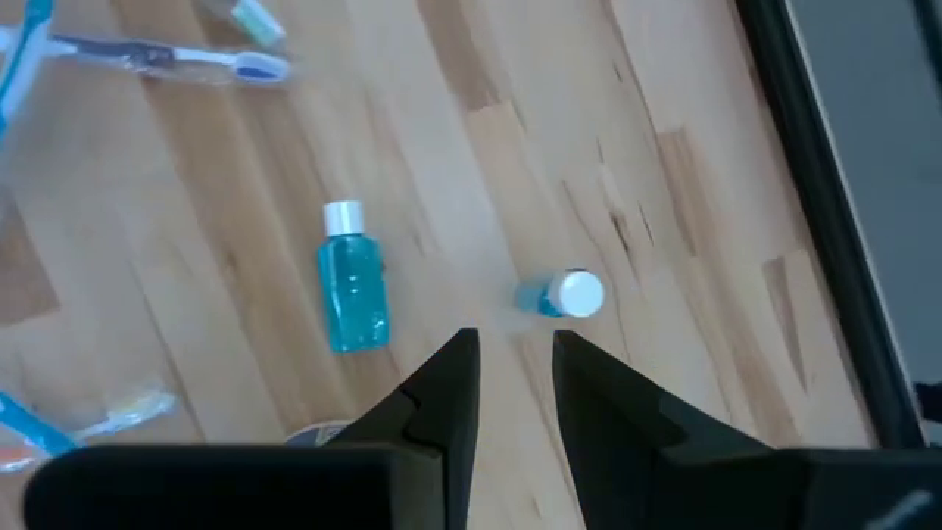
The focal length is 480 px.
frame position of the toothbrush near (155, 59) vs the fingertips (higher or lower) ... higher
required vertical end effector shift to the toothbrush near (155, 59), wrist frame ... up: 7 cm
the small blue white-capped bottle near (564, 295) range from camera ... 24 cm
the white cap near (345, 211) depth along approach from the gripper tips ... 18 cm
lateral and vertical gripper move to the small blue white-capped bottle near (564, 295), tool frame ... right: 4 cm, then down: 4 cm
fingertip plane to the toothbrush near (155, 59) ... 21 cm
